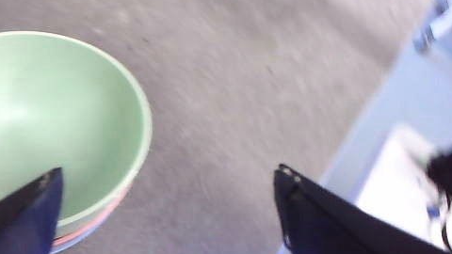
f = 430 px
whats the distance to the green bowl located at (13,116) from the gripper fingers approx 241 mm
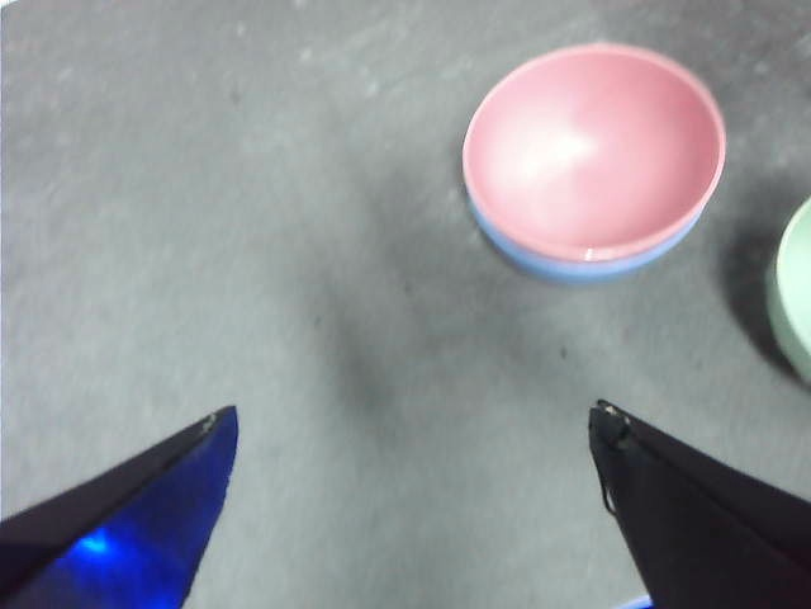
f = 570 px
whats the distance to the red bowl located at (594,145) from the gripper fingers approx 353 mm
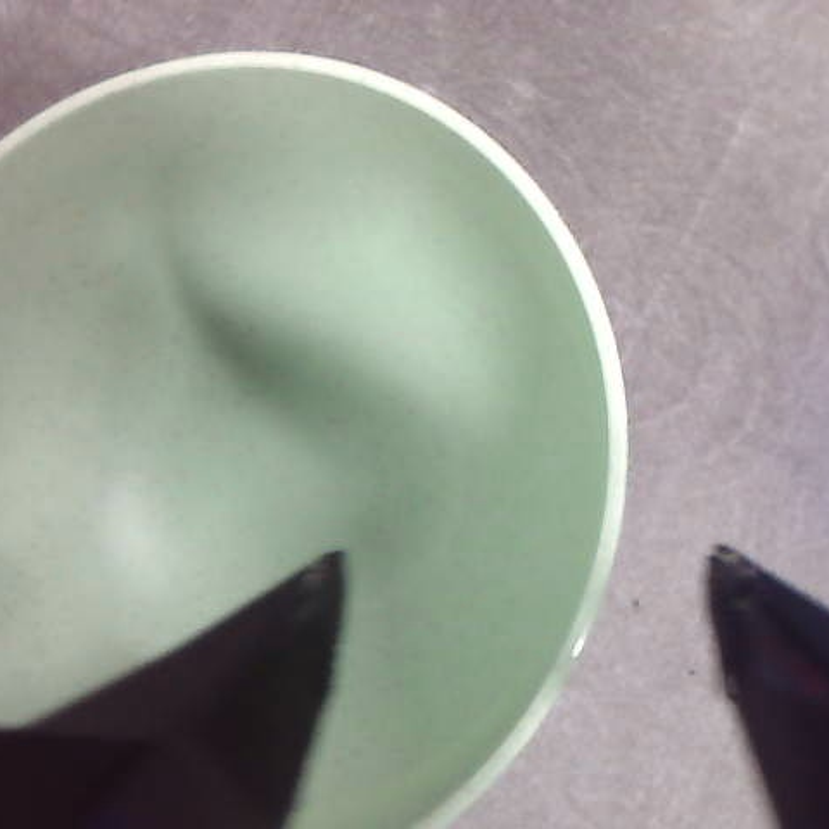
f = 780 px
whats the distance to the green bowl located at (292,363) from the gripper fingers approx 120 mm
